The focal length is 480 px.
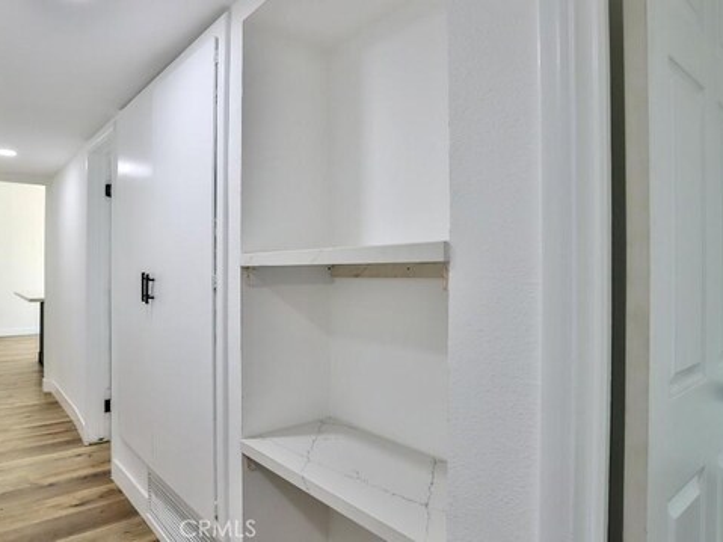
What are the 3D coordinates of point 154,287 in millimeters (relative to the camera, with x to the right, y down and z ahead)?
(-977, 78, 2205)

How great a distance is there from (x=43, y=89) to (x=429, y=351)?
7.87 ft

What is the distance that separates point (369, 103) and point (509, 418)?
4.03 ft

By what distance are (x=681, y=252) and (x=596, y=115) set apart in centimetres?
31

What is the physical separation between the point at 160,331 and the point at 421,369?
129 cm

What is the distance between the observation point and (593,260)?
2.32 ft

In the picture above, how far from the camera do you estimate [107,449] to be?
3.30 m

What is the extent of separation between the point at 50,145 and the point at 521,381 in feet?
12.9

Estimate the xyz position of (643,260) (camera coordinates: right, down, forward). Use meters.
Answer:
(0.42, -0.02, 0.75)

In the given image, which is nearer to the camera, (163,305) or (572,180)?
(572,180)

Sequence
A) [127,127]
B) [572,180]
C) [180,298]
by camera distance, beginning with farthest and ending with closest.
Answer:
[127,127]
[180,298]
[572,180]

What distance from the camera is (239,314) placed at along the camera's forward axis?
1.59 metres

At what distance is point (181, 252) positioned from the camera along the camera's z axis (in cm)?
194

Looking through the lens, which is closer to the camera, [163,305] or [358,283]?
[358,283]

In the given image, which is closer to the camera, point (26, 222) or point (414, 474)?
point (414, 474)

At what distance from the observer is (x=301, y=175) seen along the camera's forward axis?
1745mm

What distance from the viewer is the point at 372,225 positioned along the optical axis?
164cm

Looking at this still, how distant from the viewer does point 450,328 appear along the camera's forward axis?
84cm

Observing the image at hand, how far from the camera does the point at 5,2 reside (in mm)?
1587

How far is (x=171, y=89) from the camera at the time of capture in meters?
2.01

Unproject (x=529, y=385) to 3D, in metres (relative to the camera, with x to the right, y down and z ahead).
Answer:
(0.25, 0.17, 0.73)

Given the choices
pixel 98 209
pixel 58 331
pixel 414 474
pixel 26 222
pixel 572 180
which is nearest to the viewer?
pixel 572 180

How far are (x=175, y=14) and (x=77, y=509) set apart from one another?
248 centimetres
